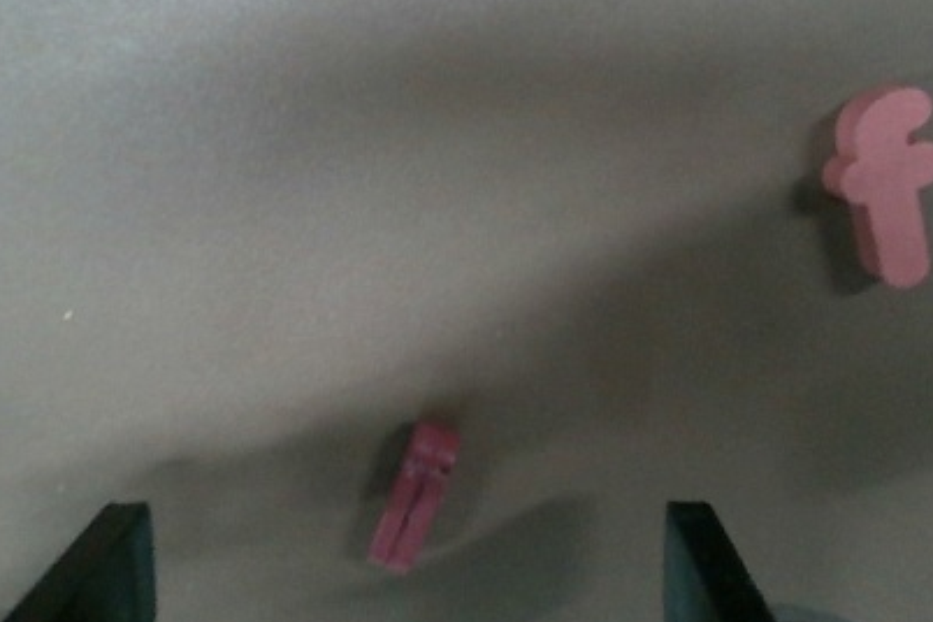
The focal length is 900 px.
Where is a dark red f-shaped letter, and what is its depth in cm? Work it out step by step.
Pixel: (883, 184)
Edge pixels: (867, 271), (895, 89)
Apparent size = √((895 - 867)² + (271 - 89)²) = 184 px
Actual size ≈ 3.1 cm
Depth = focal length × actual size / apparent size = 900 × 3.1 / 184 = 15.2 cm
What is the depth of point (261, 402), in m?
0.160
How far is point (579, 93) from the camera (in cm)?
14.9
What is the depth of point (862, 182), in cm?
14.6
